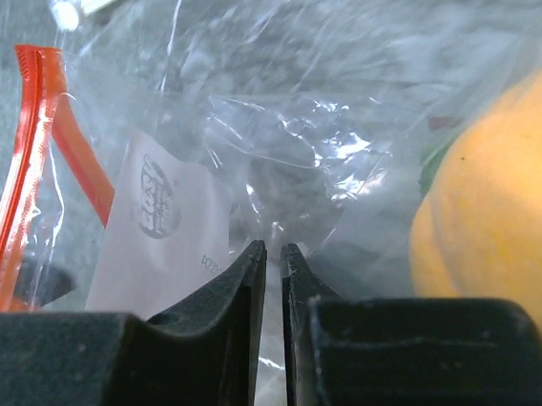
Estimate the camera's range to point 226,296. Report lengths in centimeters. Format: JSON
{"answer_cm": 8.8}
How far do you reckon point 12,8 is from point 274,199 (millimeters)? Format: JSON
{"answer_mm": 348}
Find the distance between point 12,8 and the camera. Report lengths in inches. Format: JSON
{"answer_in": 13.7}
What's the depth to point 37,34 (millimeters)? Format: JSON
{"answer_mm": 318}
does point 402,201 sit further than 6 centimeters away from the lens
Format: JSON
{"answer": true}
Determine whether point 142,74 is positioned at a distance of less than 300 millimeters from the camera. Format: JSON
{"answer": true}
